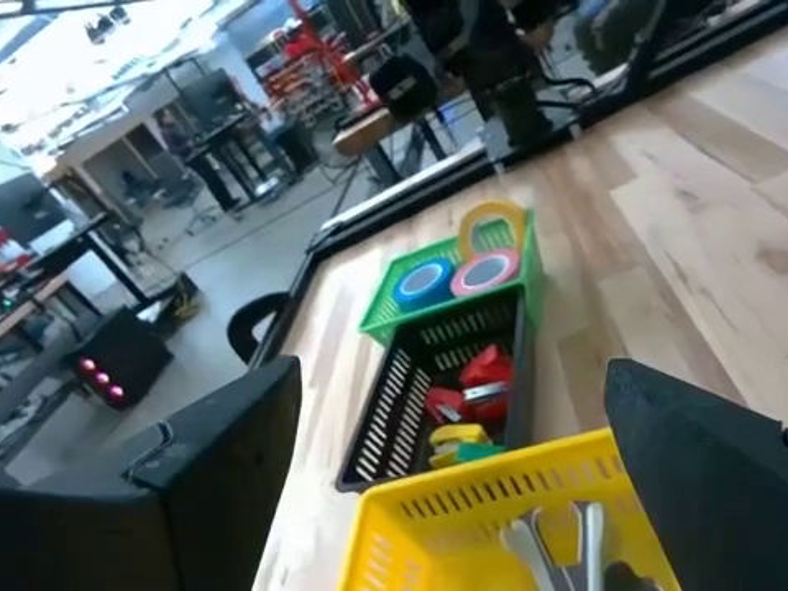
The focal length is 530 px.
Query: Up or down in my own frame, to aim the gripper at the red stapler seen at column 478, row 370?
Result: down
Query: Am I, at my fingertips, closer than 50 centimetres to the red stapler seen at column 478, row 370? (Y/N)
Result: Y
